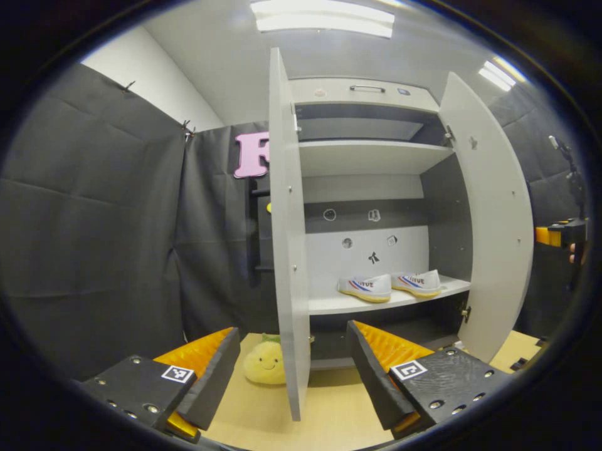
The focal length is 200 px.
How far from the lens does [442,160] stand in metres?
0.560

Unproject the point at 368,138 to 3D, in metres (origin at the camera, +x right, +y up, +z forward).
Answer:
(0.305, 0.443, 0.784)

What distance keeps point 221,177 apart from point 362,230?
34.95 inches

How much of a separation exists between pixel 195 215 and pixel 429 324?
4.422 feet

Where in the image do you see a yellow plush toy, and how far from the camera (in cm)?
(265, 363), 54.2 cm

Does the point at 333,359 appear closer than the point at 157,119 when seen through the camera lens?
Yes

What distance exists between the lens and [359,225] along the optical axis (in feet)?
2.506

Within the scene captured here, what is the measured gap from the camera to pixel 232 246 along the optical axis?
105.5cm

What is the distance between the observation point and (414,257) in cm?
74.4

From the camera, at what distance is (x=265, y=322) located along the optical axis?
39.63 inches

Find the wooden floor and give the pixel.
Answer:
(328, 413)

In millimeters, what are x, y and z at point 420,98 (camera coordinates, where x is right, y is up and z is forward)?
(448, 533, 492)

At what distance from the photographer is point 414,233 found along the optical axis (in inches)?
29.42

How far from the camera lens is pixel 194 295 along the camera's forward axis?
0.986 meters

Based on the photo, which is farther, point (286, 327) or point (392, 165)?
point (392, 165)

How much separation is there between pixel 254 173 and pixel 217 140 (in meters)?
0.403

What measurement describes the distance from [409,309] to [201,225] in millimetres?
1183

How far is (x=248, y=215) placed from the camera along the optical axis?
1.073 metres

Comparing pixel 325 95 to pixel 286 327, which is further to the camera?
pixel 325 95
